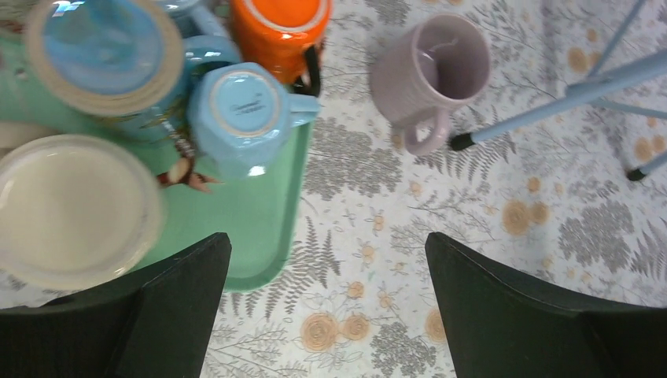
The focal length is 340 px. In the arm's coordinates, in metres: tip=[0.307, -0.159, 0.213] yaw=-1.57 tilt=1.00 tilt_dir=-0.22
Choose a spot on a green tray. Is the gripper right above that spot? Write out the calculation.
Green tray: at (248, 208)
Spot straight below the gripper: (268, 228)
Error right in the picture ≈ -0.020 m
Error up in the picture ≈ 0.020 m
Picture right, in the arm's axes = (cos(yaw), sin(yaw)) = (cos(-1.57), sin(-1.57)) = (0.001, -1.000)
Picture up, in the arm's axes = (-sin(yaw), cos(yaw)) = (1.000, 0.001)
Move = error right × picture right + error up × picture up = -0.020 × (0.001, -1.000) + 0.020 × (1.000, 0.001) = (0.020, 0.020) m
New position = tip + move = (0.307, -0.159) + (0.020, 0.020) = (0.327, -0.139) m
Length of the move = √(0.020² + 0.020²) = 0.028 m
Lined up (within 0.02 m)? 0.028 ≥ 0.02, so no
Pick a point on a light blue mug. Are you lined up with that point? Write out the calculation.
Light blue mug: at (112, 57)
Spot straight below the gripper: (268, 228)
Error right in the picture ≈ -0.112 m
Error up in the picture ≈ 0.105 m
Picture right, in the arm's axes = (cos(yaw), sin(yaw)) = (cos(-1.57), sin(-1.57)) = (0.001, -1.000)
Picture up, in the arm's axes = (-sin(yaw), cos(yaw)) = (1.000, 0.001)
Move = error right × picture right + error up × picture up = -0.112 × (0.001, -1.000) + 0.105 × (1.000, 0.001) = (0.105, 0.112) m
New position = tip + move = (0.307, -0.159) + (0.105, 0.112) = (0.412, -0.047) m
Length of the move = √(0.105² + 0.112²) = 0.154 m
Lined up (within 0.02 m)? 0.154 ≥ 0.02, so no
